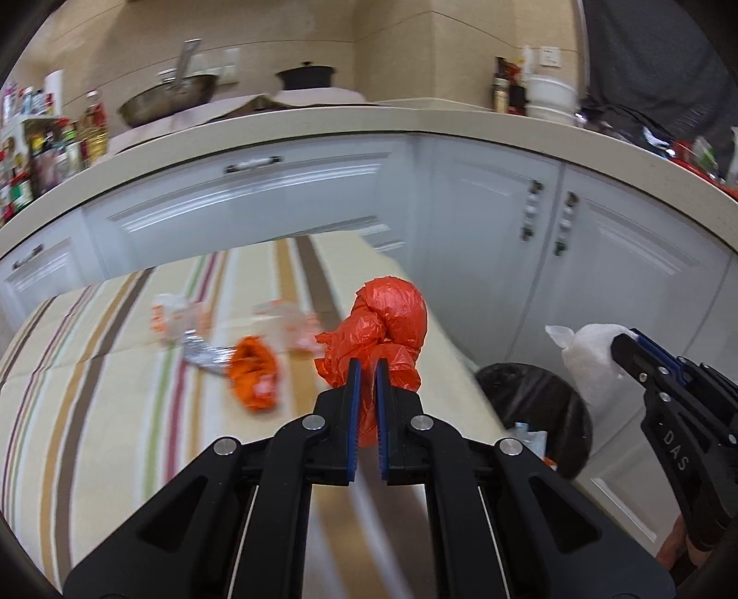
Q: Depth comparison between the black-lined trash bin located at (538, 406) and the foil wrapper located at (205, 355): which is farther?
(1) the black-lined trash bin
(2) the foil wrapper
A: 1
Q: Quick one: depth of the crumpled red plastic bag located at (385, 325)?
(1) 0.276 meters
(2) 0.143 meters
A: 2
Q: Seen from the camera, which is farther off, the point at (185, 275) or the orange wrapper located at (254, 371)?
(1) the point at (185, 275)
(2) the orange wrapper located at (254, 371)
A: 1
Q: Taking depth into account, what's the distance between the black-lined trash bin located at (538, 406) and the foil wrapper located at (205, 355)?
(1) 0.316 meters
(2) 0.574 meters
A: 2
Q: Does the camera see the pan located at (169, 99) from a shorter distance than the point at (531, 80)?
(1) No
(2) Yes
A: 2
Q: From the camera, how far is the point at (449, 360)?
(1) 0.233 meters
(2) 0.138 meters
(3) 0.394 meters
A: 1
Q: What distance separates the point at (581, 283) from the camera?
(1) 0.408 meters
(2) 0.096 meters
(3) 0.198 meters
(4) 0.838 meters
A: 1
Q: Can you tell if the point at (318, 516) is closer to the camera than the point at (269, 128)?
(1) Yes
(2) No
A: 1
